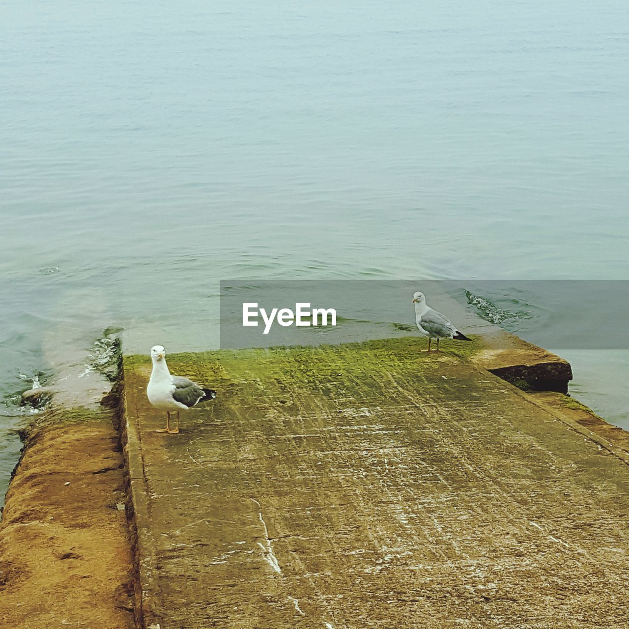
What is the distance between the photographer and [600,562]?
12.8 feet

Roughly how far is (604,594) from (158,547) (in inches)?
81.3

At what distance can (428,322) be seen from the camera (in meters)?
7.30

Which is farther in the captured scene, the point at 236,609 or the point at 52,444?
the point at 52,444

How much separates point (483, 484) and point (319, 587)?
1.38 metres

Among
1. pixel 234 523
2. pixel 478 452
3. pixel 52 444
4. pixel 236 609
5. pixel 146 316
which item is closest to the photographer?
pixel 236 609

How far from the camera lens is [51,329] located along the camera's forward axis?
35.1 ft

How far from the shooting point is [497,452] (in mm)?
5098

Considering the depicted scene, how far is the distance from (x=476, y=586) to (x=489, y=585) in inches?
2.4

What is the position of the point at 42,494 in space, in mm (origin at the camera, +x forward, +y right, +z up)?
(5242, -1714, -1134)

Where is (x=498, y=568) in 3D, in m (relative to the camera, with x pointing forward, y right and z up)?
(3.84, 0.85, -1.17)

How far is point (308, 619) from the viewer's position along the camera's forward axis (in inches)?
137

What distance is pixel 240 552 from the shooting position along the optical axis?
398 cm

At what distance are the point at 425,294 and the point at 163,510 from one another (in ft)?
24.5

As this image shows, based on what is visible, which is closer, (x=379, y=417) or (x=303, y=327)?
(x=379, y=417)

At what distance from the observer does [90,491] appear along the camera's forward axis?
5230 millimetres

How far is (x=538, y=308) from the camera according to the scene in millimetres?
11719

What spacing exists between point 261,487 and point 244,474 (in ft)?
0.64

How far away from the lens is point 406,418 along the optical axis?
5645mm

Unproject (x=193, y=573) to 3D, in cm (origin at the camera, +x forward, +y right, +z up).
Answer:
(381, -56, -119)

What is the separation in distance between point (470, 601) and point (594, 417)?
137 inches

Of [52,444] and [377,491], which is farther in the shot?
[52,444]

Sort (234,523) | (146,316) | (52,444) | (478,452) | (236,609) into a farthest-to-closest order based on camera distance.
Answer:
(146,316)
(52,444)
(478,452)
(234,523)
(236,609)
